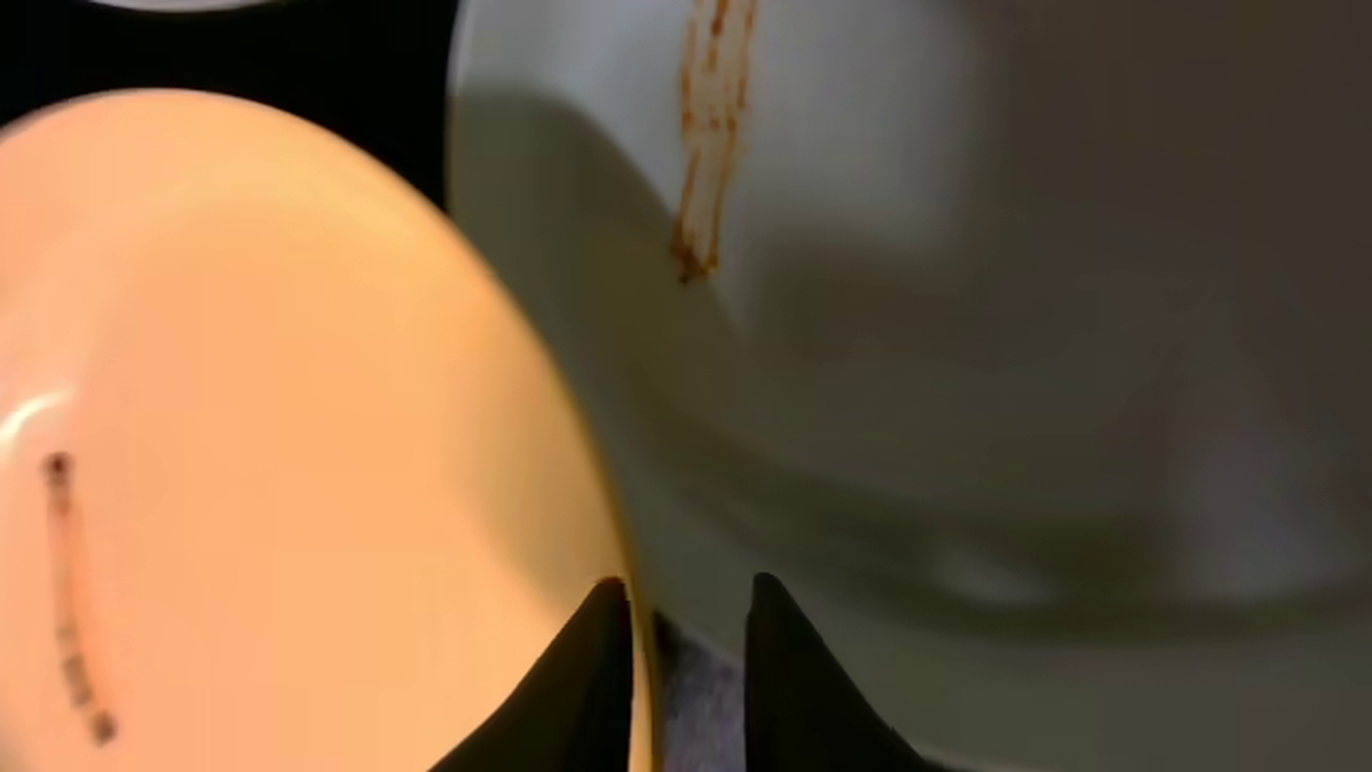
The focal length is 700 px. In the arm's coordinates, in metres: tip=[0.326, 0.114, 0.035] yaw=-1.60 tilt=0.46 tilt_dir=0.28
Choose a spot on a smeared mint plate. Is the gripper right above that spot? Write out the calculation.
Smeared mint plate: pixel (901, 322)
Spot straight below the gripper: (693, 605)
Gap right in the image ≈ 0.033 m
Gap up in the image ≈ 0.045 m
Image right, in the arm's axes = (cos(yaw), sin(yaw)) = (cos(-1.60), sin(-1.60)) = (-0.029, -1.000)
Image up, in the arm's axes = (-sin(yaw), cos(yaw)) = (1.000, -0.029)
Move = gap right * image right + gap up * image up = 0.033 * (-0.029, -1.000) + 0.045 * (1.000, -0.029) = (0.044, -0.034) m
New position = tip + move = (0.326, 0.114) + (0.044, -0.034) = (0.370, 0.080) m
Length of the move = sqrt(0.044^2 + (-0.034)^2) = 0.056 m
Lined up (within 0.02 m)? 0.056 >= 0.02, so no
